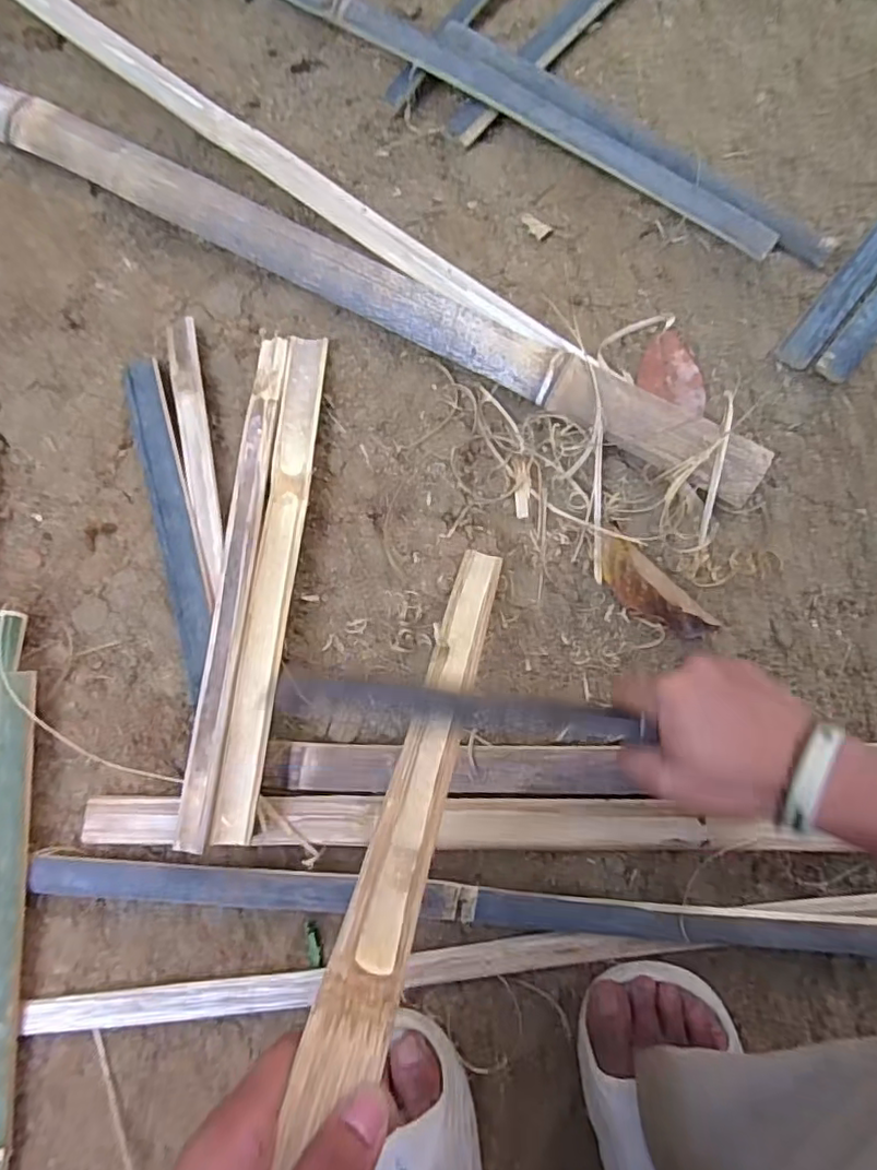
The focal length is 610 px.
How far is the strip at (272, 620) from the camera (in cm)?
47.1
